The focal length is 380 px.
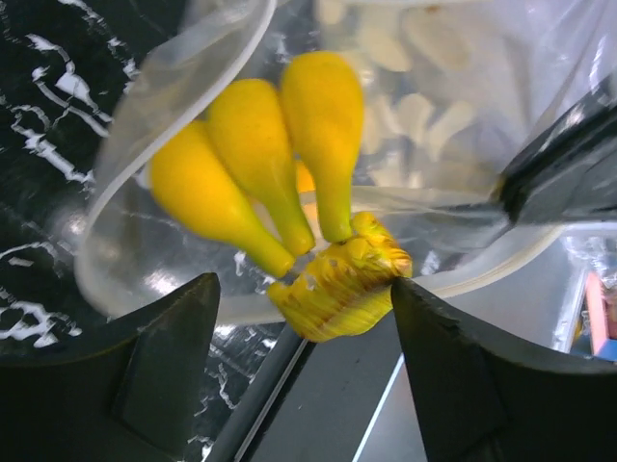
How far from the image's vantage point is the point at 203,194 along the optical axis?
117 mm

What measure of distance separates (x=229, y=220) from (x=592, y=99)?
0.342 feet

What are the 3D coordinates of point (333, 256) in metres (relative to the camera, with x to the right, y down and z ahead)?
(0.009, 0.008, 0.140)

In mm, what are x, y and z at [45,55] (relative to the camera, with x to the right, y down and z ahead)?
(-175, -119, 246)

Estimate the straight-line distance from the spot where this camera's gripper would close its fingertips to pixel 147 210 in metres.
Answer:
0.184

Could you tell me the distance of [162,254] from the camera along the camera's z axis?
290mm

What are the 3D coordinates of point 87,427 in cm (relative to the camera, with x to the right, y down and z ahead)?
(-4.0, 3.5, 6.6)

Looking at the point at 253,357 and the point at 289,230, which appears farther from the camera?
the point at 253,357

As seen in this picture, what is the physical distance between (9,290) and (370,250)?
0.765 ft

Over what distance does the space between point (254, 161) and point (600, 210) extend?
0.093 meters

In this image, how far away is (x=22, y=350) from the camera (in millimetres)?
236

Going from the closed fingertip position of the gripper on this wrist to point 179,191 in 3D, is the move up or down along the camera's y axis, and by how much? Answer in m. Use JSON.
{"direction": "up", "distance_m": 0.033}

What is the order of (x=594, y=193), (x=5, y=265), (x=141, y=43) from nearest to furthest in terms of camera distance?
(x=594, y=193) → (x=5, y=265) → (x=141, y=43)

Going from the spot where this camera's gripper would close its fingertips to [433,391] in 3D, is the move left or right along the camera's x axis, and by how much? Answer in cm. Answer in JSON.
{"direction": "right", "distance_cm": 3.5}

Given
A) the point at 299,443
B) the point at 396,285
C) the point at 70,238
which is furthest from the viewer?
the point at 299,443

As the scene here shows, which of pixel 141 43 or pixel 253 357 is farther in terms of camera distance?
pixel 253 357

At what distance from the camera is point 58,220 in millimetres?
249

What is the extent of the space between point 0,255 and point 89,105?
114 mm

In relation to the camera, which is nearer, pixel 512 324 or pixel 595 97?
pixel 595 97

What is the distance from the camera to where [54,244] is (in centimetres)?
24.8

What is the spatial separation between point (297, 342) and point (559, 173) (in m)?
0.314

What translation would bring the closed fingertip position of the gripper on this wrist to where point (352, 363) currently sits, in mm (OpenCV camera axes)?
(48, 120, 255)

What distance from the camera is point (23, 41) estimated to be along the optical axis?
0.786 ft

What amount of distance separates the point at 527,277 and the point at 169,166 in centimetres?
69.2

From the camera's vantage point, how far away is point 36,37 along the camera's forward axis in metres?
0.243

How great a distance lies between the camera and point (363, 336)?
0.416 m

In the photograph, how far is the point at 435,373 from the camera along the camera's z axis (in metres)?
0.100
